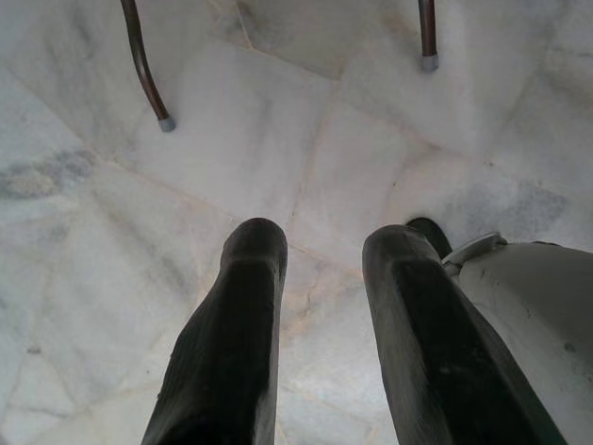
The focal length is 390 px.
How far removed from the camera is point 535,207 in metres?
0.58

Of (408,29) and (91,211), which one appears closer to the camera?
(408,29)

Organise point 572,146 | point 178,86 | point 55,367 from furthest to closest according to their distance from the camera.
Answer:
point 55,367, point 178,86, point 572,146

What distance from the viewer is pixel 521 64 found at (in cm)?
58.5

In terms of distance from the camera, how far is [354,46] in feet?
2.05

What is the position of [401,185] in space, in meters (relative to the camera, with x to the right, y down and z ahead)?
(0.167, -0.059, 0.612)

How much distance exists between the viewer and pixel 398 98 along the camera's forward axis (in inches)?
24.11

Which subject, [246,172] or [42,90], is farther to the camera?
[42,90]

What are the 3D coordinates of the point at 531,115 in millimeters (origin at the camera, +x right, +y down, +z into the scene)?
(358, -164, 578)

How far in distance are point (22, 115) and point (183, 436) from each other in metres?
0.90

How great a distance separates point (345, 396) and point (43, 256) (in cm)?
63.4

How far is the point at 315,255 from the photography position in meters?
0.64

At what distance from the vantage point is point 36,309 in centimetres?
76.0

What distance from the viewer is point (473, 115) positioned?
59.2 centimetres

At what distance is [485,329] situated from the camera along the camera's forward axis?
6.4 centimetres

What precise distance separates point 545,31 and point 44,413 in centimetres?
113.7

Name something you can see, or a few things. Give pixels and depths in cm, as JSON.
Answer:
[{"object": "floor", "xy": [275, 167], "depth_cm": 65.0}]

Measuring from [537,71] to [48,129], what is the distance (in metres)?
0.87
